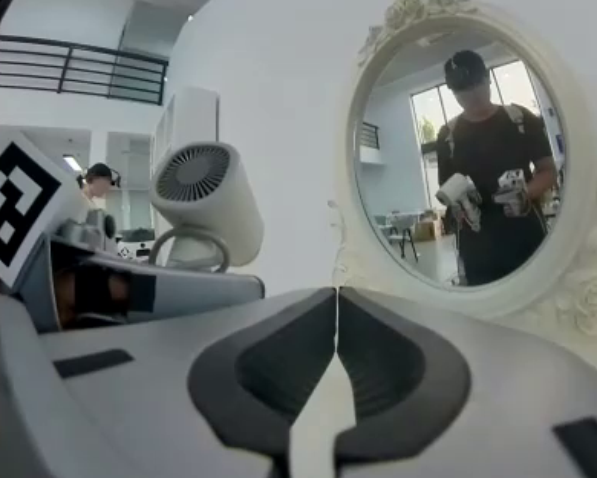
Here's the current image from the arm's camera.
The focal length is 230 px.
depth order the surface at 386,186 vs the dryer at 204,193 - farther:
The surface at 386,186
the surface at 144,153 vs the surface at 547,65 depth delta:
341.9 cm
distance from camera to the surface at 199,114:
116.9 cm
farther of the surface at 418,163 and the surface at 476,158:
The surface at 418,163
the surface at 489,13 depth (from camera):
19.2 cm
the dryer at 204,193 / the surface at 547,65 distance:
50.5 cm
